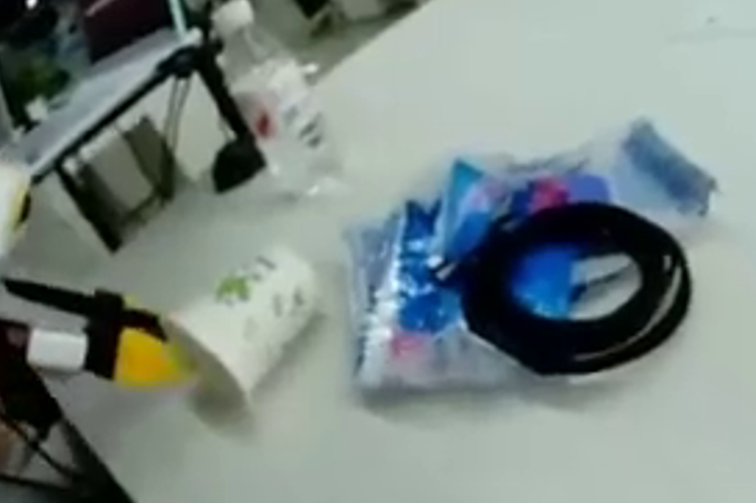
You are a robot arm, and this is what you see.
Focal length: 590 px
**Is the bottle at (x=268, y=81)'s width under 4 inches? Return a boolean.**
true

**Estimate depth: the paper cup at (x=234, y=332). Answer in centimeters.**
30.1 centimeters

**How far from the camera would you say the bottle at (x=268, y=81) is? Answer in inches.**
17.2 inches

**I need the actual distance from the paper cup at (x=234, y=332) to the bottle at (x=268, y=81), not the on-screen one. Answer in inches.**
8.7 inches

